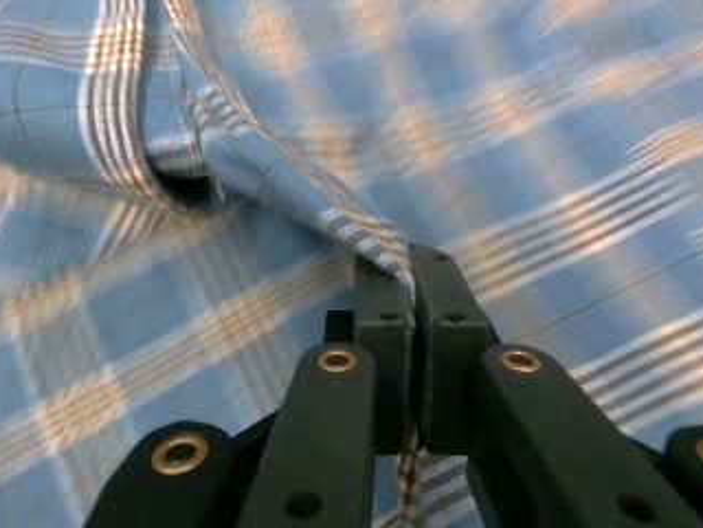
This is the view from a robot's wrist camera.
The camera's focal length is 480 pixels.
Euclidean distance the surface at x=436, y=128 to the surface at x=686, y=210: 8.2 cm
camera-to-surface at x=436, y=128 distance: 15.2 cm
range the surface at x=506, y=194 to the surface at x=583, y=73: 5.6 cm
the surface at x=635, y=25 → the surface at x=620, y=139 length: 5.1 cm
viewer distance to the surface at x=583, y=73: 16.1 cm
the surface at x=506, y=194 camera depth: 14.5 cm
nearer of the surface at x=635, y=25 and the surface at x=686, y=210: the surface at x=686, y=210
